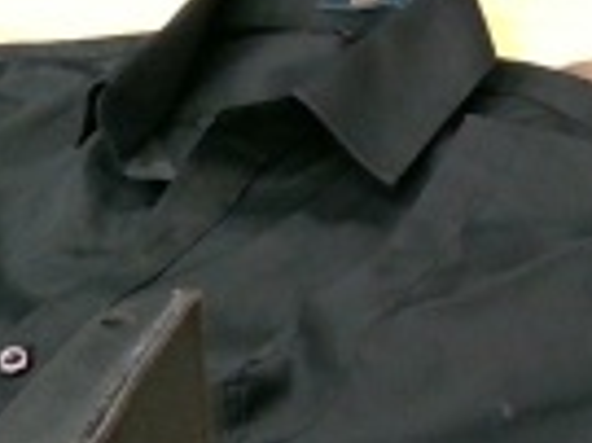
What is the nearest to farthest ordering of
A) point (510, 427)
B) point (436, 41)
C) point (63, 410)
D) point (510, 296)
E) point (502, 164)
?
point (63, 410)
point (510, 427)
point (510, 296)
point (502, 164)
point (436, 41)

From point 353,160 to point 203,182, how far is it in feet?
0.19

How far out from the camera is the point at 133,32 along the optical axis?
1.664ft

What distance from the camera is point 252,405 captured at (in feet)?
0.84

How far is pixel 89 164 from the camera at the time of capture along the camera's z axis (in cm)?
41.2

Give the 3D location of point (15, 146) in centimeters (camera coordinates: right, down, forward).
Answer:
(-12.0, -3.1, 43.8)

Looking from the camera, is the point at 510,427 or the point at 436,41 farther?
the point at 436,41

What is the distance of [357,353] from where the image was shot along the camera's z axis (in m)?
0.27

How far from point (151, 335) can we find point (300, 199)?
27.0cm

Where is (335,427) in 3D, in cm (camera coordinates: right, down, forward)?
(1.1, 5.5, 25.3)

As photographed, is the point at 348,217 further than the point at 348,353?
Yes

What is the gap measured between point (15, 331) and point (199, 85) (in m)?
0.15

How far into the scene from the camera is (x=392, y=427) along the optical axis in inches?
9.77

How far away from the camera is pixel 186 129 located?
1.356 feet

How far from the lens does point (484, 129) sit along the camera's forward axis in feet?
1.11

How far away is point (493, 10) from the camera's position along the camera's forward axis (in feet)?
1.46

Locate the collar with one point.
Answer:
[370,28]

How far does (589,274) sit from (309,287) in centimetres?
9.7
